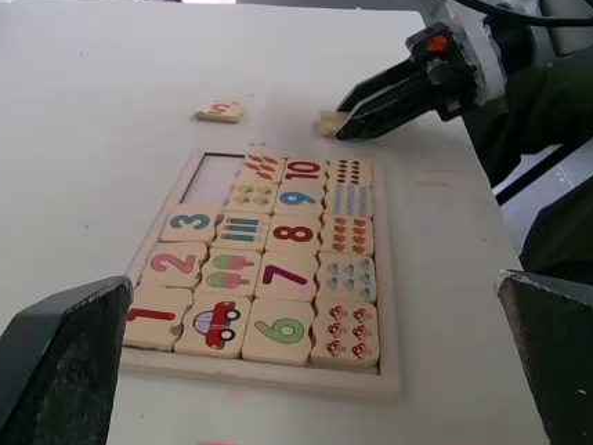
The extra depth of the spot at column 43, row 235 over the spot at column 295, row 382 is 72 millimetres.
Of the spot at column 431, row 105 and the spot at column 277, row 282, the one farther from the camera is the spot at column 431, row 105.
The camera sees the spot at column 343, row 393 at a depth of 213 millimetres.
Behind the spot at column 257, row 231, at a greater camera distance, sits the spot at column 192, row 184, by 45 millimetres.
The actual distance between the spot at column 43, row 235 and the spot at column 192, row 184 is close to 94 millimetres.
